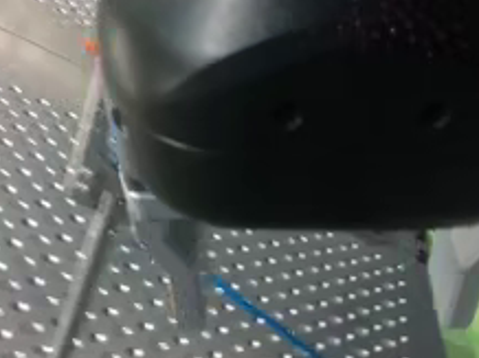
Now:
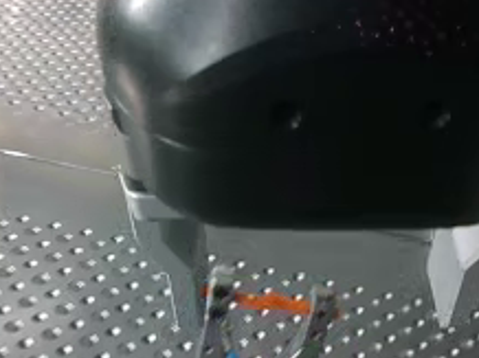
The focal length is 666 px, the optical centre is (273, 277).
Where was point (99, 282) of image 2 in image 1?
[23, 130]
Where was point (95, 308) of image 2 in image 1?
[13, 149]
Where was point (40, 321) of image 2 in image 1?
out of view
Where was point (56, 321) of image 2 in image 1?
out of view
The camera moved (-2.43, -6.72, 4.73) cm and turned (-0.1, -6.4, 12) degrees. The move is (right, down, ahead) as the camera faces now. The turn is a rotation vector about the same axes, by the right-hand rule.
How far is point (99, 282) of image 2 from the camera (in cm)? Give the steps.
Match in image 1: (23, 130)
Lens distortion: small
Without the rotation = (23, 130) rotated by (0.1, 6.4, -12) degrees = (80, 180)
Disparity in y = 180 - 282 = -102 px
Pixels from centre = 180 - 277 = -97 px
Depth = (focal length × move down - pixels from centre × move ahead) / disparity = (666 × (-6.72) - (-97) × 4.73) / (-102) = (-4475.52 - (-458.81)) / (-102) = -4016.71 / (-102) = 39.4 cm
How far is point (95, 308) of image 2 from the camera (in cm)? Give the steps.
Match in image 1: (13, 149)
Lens distortion: small
Without the rotation = (13, 149) rotated by (0.1, 6.4, -12) degrees = (75, 200)
Disparity in y = 200 - 308 = -108 px
Pixels from centre = 200 - 277 = -77 px
Depth = (focal length × move down - pixels from centre × move ahead) / disparity = (666 × (-6.72) - (-77) × 4.73) / (-108) = (-4475.52 - (-364.21)) / (-108) = -4111.31 / (-108) = 38.1 cm
